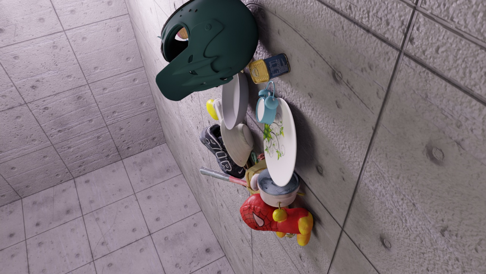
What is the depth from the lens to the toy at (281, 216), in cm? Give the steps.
Edge pixels: (241, 205), (311, 229)
Physical size across the view ≈ 21.5 cm
Apparent size = sqrt((311 - 241)^2 + (229 - 205)^2) = 74 px
Focal length ≈ 350 px
Distance = focal length * physical size / apparent size = 350 * 21.5 / 74 = 101.7 cm
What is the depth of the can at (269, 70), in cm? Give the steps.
Edge pixels: (250, 74), (288, 62)
Physical size across the view ≈ 9.5 cm
Apparent size = sqrt((288 - 250)^2 + (74 - 62)^2) = 40 px
Distance = focal length * physical size / apparent size = 350 * 9.5 / 40 = 83.1 cm
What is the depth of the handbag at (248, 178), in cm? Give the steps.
Edge pixels: (259, 155), (291, 237)
Physical size across the view ≈ 28.4 cm
Apparent size = sqrt((291 - 259)^2 + (237 - 155)^2) = 88 px
Distance = focal length * physical size / apparent size = 350 * 28.4 / 88 = 113.0 cm
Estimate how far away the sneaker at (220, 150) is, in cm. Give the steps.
Edge pixels: (209, 126), (240, 178)
Physical size across the view ≈ 23.6 cm
Apparent size = sqrt((240 - 209)^2 + (178 - 126)^2) = 61 px
Distance = focal length * physical size / apparent size = 350 * 23.6 / 61 = 135.4 cm
